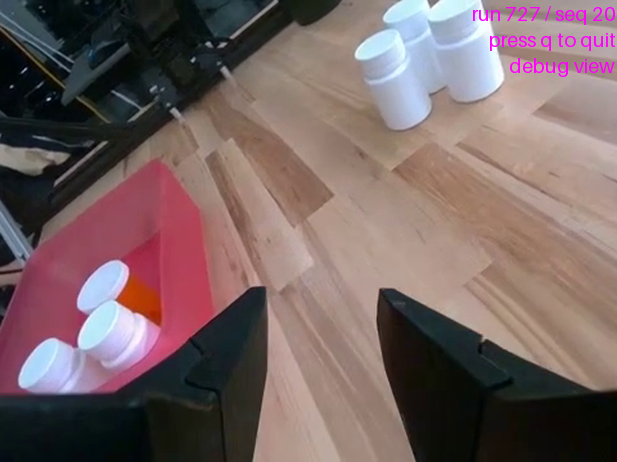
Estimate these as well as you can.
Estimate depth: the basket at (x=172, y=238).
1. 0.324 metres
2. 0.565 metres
1
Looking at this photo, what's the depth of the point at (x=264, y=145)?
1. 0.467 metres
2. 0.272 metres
1
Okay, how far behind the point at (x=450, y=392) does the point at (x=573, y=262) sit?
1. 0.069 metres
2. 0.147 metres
2
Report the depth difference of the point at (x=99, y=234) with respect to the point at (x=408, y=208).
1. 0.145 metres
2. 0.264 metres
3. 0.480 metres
1
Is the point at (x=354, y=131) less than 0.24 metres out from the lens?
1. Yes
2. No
2
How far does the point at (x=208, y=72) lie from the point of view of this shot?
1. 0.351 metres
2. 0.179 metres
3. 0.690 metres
3
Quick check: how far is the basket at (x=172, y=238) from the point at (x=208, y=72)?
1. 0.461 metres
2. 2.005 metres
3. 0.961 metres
1
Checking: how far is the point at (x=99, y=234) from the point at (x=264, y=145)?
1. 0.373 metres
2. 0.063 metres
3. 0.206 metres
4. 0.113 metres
3
